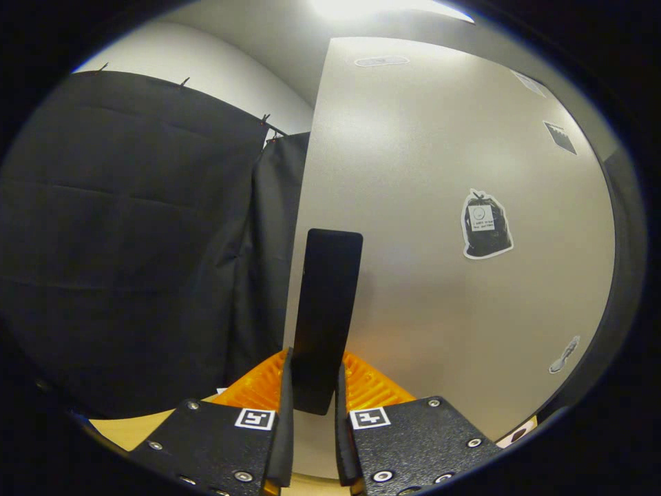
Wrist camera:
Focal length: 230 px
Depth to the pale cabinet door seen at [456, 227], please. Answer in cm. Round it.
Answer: 14 cm
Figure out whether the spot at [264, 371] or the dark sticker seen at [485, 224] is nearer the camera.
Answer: the spot at [264, 371]
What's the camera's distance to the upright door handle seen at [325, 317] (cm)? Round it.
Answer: 11 cm
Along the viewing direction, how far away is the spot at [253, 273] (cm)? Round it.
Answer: 88 cm
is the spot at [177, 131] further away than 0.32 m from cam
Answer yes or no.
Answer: yes
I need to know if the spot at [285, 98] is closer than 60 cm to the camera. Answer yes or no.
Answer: no
